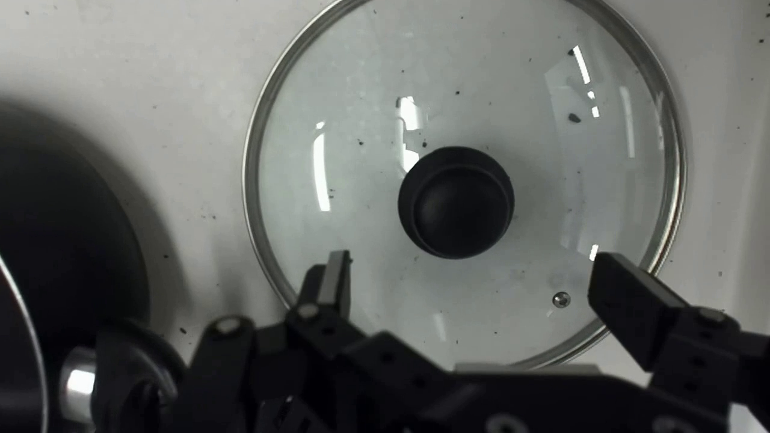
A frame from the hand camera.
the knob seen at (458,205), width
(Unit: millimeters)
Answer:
Approximately 58 millimeters.
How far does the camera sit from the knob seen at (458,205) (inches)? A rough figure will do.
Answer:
Approximately 8 inches.
